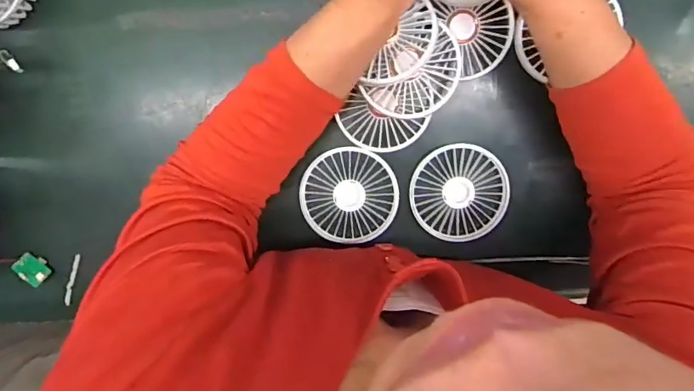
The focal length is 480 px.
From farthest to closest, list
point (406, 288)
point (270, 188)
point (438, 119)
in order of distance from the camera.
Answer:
point (438, 119)
point (270, 188)
point (406, 288)

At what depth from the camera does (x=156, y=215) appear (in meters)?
0.33

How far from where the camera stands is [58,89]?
443mm

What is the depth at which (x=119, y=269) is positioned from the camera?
286mm

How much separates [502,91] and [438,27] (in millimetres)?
87

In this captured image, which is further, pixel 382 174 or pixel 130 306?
pixel 382 174

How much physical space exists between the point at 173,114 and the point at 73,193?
0.399 feet

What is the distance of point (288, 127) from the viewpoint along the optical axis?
13.43 inches

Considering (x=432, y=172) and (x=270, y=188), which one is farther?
(x=432, y=172)

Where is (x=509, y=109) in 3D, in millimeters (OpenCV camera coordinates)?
(148, -78, 436)

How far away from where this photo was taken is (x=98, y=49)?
0.43 m

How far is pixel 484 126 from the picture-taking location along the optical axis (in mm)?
439

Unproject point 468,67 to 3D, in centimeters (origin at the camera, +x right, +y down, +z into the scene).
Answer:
(10.6, -11.2, 42.2)

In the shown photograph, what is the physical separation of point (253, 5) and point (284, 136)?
6.08 inches

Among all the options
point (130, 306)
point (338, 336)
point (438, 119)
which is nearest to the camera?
point (130, 306)

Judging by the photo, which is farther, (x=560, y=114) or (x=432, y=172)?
(x=432, y=172)

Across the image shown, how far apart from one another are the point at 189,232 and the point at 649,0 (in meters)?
0.43

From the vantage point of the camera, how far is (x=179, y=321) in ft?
0.76

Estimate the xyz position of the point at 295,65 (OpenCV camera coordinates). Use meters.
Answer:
(-0.034, -0.085, 0.314)

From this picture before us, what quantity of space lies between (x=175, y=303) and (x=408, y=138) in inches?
10.17

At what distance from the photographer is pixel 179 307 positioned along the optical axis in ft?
0.79

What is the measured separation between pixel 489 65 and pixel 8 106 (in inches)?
17.24

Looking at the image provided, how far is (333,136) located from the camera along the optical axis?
43.5 cm
